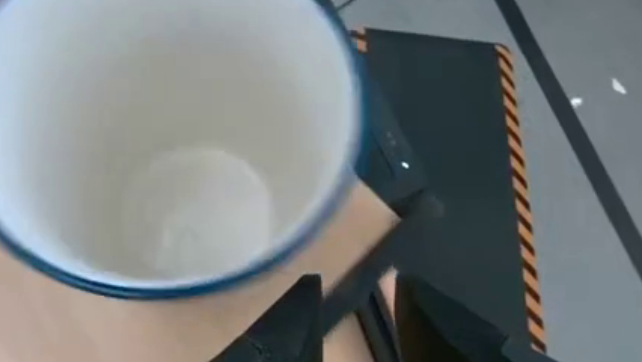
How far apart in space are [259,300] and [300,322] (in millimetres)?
125

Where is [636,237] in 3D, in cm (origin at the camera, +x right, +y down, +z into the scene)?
(86.8, 15.6, 133.3)

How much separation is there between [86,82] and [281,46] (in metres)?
0.052

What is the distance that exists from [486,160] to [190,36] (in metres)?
1.192

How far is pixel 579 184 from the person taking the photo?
1.379 metres

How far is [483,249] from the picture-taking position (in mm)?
1152

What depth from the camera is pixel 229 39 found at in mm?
131

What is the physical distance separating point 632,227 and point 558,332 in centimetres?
38.5

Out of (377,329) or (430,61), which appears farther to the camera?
(430,61)

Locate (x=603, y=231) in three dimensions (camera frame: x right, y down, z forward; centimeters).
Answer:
(78.0, 14.0, 134.0)

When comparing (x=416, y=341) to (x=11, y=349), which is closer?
(x=416, y=341)

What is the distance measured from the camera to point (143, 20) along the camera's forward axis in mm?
124

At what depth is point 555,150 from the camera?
55.29 inches

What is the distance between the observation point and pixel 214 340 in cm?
19.0

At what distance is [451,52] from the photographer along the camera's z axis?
1.336m

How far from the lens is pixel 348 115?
113 millimetres

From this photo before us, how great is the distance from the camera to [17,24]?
10.5cm

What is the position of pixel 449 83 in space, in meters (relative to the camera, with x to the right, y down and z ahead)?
(0.337, -0.252, 1.294)

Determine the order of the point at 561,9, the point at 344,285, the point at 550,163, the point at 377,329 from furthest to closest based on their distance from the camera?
the point at 561,9
the point at 550,163
the point at 377,329
the point at 344,285

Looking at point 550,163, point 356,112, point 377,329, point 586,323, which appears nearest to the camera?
point 356,112

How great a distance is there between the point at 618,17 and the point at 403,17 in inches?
28.77

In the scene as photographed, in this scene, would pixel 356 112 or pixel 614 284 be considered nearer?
pixel 356 112
